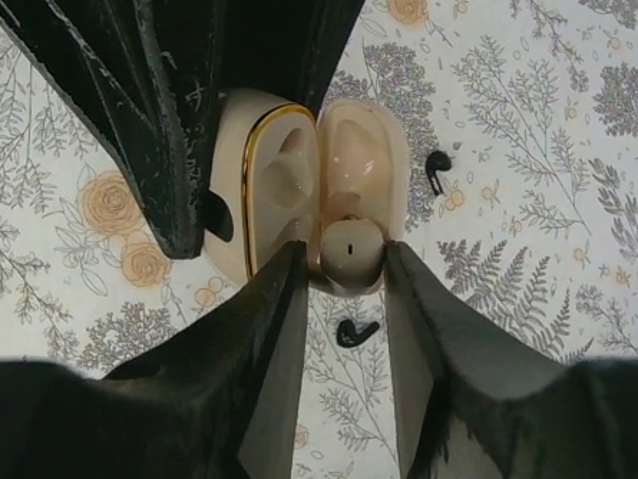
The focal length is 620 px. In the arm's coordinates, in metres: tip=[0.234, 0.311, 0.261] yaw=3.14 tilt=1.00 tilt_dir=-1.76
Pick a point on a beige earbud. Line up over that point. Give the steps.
Beige earbud: at (353, 240)
Spot straight below the gripper: (345, 255)
Offset right in the image: about 0.000 m
Offset up in the image: about 0.003 m
Image right, in the arm's axes = (cos(yaw), sin(yaw)) = (cos(3.14), sin(3.14)) = (-1.000, 0.002)
Image up, in the arm's axes = (-sin(yaw), cos(yaw)) = (-0.002, -1.000)
Move = offset right * image right + offset up * image up = 0.000 * (-1.000, 0.002) + 0.003 * (-0.002, -1.000) = (0.000, -0.003) m
New position = tip + move = (0.234, 0.311) + (0.000, -0.003) = (0.234, 0.308) m
Distance to move = sqrt(0.000^2 + (-0.003)^2) = 0.003 m
Lined up already (within 0.02 m)? 0.003 < 0.02, so yes
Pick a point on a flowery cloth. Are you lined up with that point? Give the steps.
Flowery cloth: at (577, 46)
Spot straight below the gripper: (345, 255)
Offset right in the image: about 0.259 m
Offset up in the image: about 0.153 m
Image right, in the arm's axes = (cos(yaw), sin(yaw)) = (cos(3.14), sin(3.14)) = (-1.000, 0.002)
Image up, in the arm's axes = (-sin(yaw), cos(yaw)) = (-0.002, -1.000)
Move = offset right * image right + offset up * image up = 0.259 * (-1.000, 0.002) + 0.153 * (-0.002, -1.000) = (-0.259, -0.152) m
New position = tip + move = (0.234, 0.311) + (-0.259, -0.152) = (-0.025, 0.159) m
Distance to move = sqrt((-0.259)^2 + (-0.152)^2) = 0.300 m
Lined up (within 0.02 m)? 0.300 >= 0.02, so no
